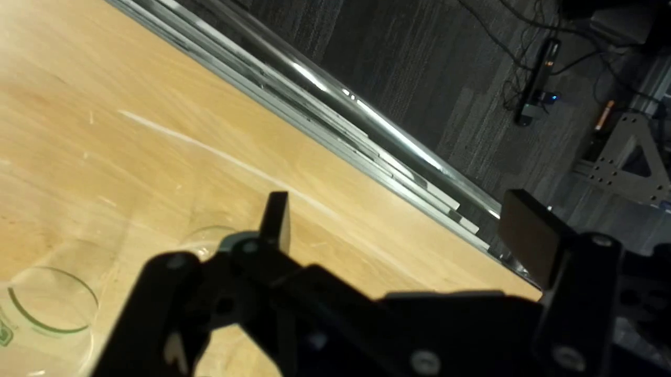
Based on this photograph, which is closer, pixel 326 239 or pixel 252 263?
pixel 252 263

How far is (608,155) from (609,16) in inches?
23.12

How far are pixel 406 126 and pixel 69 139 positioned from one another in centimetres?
125.4

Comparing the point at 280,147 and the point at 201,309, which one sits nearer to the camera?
the point at 201,309

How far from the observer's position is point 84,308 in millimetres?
369

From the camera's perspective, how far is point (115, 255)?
35.5 centimetres

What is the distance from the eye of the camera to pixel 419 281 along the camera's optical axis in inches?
16.70

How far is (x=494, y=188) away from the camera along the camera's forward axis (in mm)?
1633

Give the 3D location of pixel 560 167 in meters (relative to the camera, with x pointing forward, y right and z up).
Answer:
(1.685, 0.981, 0.099)

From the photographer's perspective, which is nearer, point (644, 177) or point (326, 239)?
point (326, 239)

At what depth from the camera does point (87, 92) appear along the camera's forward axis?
0.312 m

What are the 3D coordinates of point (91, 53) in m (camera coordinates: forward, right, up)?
(0.306, -0.195, 0.109)

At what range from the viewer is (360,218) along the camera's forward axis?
1.276 ft

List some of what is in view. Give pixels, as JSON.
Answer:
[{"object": "clear curve", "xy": [202, 237]}]

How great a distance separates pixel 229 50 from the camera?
0.357 metres

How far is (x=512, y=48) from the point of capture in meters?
1.473

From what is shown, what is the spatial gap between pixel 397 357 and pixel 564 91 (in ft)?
6.006

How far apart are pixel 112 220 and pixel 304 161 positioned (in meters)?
0.179
